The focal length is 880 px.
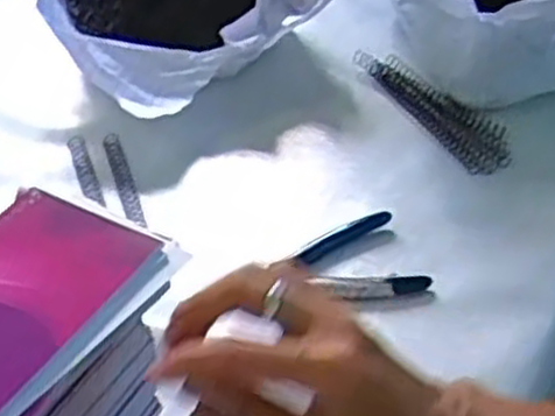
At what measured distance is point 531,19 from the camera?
0.649m

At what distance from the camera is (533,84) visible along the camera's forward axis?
2.307 feet

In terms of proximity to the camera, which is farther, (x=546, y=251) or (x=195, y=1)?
(x=195, y=1)

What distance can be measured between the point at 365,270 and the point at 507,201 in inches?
5.27

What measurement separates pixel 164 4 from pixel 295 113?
0.145 m

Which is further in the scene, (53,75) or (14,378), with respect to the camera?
(53,75)

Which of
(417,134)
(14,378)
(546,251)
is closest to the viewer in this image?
(14,378)

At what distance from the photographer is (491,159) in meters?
0.666

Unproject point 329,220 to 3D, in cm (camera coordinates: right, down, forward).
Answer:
(4.0, 1.0, 67.1)

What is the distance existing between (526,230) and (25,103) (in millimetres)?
424

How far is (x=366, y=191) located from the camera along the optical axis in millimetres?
661

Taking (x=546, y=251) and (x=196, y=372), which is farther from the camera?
(x=546, y=251)

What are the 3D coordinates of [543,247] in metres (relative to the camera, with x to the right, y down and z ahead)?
(0.187, 0.028, 0.601)

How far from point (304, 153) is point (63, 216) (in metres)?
0.286

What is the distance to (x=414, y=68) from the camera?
72.9 cm

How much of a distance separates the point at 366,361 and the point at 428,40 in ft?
1.299

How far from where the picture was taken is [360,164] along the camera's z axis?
675 millimetres

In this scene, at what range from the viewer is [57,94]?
745mm

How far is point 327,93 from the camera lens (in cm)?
74.7

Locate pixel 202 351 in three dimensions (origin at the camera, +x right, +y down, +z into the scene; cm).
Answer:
(-3.1, 5.9, 36.8)

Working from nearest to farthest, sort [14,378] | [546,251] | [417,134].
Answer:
1. [14,378]
2. [546,251]
3. [417,134]

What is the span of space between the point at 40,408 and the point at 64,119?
41.3 centimetres

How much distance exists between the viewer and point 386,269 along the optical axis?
58.6cm
